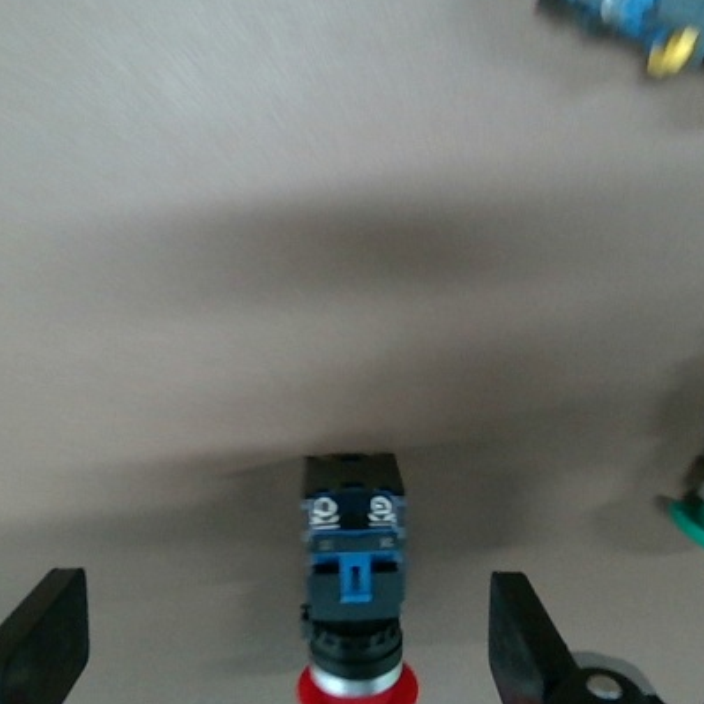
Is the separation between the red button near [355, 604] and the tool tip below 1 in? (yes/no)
No
